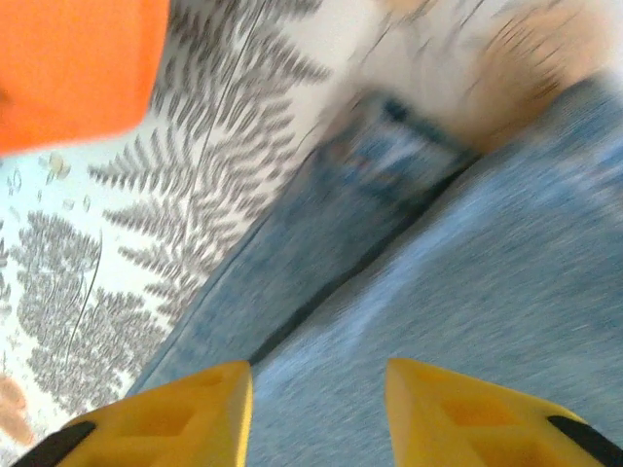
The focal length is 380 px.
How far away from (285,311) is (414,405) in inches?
3.36

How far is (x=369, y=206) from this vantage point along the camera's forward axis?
4.48 inches

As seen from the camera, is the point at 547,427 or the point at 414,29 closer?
the point at 547,427

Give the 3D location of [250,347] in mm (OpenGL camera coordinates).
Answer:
(-28, -51, -167)

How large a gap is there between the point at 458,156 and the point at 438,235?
24 millimetres

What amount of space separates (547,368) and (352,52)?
0.119 metres

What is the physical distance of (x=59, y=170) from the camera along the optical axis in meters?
0.169

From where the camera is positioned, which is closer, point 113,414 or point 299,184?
point 113,414

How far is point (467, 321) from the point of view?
128 millimetres

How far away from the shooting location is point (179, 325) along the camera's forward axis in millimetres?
181

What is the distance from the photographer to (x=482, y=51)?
0.098m

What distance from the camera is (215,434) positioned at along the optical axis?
63 millimetres

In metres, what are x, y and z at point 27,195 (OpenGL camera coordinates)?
(-0.140, 0.019, -0.183)

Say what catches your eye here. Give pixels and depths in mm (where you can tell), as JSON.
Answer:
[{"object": "orange garment", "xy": [78, 68]}, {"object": "trousers", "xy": [467, 253], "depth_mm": 114}]

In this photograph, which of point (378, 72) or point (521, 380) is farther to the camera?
point (521, 380)

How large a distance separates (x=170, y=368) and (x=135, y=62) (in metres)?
0.156

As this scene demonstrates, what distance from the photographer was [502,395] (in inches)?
2.76

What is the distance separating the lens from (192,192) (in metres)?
0.148
